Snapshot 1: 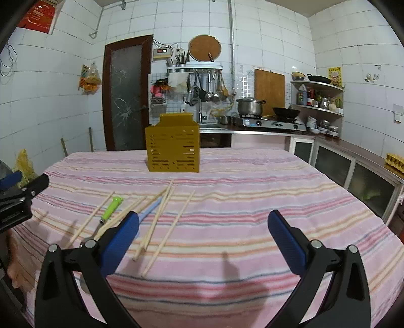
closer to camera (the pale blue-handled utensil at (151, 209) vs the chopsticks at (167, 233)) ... The chopsticks
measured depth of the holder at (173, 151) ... 42.8 cm
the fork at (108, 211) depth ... 25.6 cm
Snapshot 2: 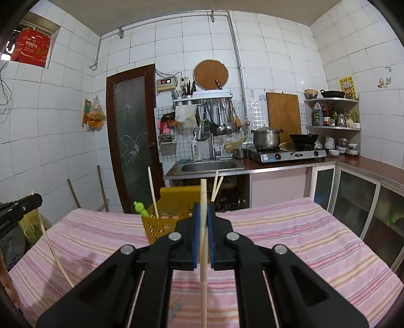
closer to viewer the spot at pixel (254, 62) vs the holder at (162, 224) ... The holder at (162, 224)
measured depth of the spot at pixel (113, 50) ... 135.3 cm
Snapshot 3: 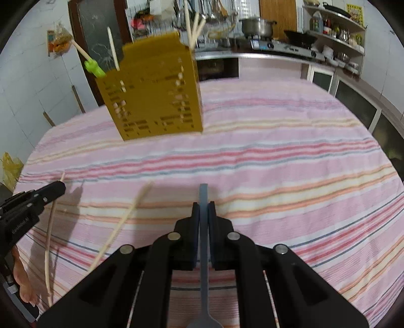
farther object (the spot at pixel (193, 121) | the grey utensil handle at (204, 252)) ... The spot at pixel (193, 121)
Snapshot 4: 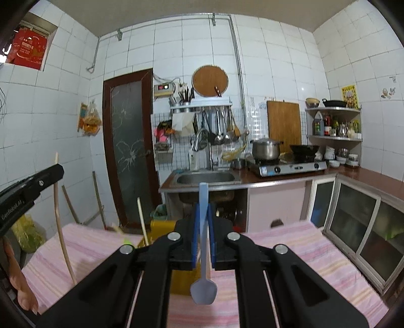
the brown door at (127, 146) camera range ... 158.5 cm
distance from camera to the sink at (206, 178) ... 124.8 cm
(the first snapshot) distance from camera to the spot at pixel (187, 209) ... 28.2 cm
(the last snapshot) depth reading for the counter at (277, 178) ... 104.7 cm
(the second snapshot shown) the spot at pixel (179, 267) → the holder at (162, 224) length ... 25.7 cm
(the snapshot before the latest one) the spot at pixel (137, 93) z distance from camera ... 19.5 cm
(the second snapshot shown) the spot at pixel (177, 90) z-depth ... 146.9 cm
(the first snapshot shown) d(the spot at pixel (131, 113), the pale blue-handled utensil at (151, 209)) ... 171.5 cm
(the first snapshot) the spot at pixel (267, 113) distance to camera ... 169.4 cm
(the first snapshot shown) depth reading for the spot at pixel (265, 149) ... 62.2 cm
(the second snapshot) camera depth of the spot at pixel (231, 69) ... 144.6 cm
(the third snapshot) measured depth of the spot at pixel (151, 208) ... 16.6 cm
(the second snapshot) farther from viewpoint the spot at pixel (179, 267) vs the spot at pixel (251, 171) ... The spot at pixel (251, 171)
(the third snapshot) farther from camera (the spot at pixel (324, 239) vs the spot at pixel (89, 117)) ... The spot at pixel (89, 117)
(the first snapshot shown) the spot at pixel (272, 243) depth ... 19.4 cm
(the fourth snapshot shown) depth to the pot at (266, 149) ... 116.2 cm
